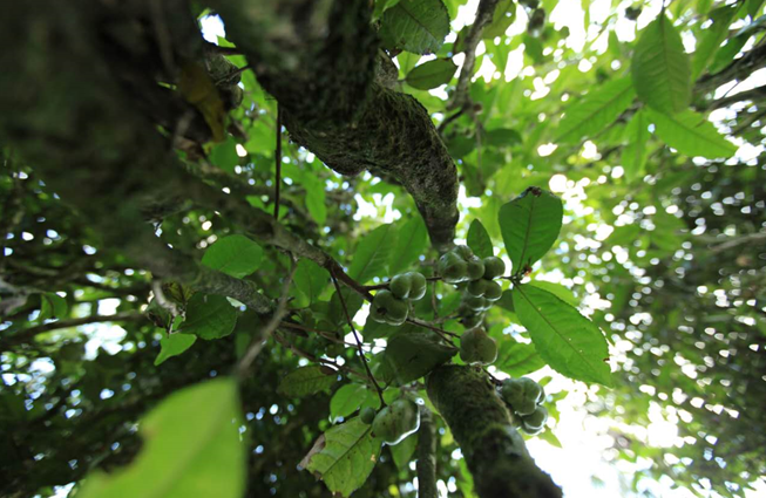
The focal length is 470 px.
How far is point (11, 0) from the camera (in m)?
0.110
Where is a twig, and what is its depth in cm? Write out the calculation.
Pixel: (357, 338)
Edges: (330, 272), (384, 406)
Apparent size = sqrt((384 - 330)**2 + (406 - 272)**2) = 144 px
Physical size ~ 7.9 cm
Depth = focal length * physical size / apparent size = 470 * 7.9 / 144 = 25.8 cm
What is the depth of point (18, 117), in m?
0.116
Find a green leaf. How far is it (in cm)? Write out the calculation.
Pixel: (563, 335)
Edges: (515, 287), (611, 383)
Apparent size = sqrt((611 - 515)**2 + (383 - 287)**2) = 136 px
Physical size ~ 7.9 cm
Depth = focal length * physical size / apparent size = 470 * 7.9 / 136 = 27.3 cm
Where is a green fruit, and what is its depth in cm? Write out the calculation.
Pixel: (397, 421)
Edges: (375, 436), (417, 406)
Apparent size = sqrt((417 - 375)**2 + (436 - 406)**2) = 52 px
Physical size ~ 2.8 cm
Depth = focal length * physical size / apparent size = 470 * 2.8 / 52 = 25.3 cm
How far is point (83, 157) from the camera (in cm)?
12.6
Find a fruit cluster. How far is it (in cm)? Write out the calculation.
Pixel: (474, 279)
Edges: (459, 246), (482, 319)
Apparent size = sqrt((482 - 459)**2 + (319 - 246)**2) = 77 px
Physical size ~ 4.7 cm
Depth = focal length * physical size / apparent size = 470 * 4.7 / 77 = 28.7 cm
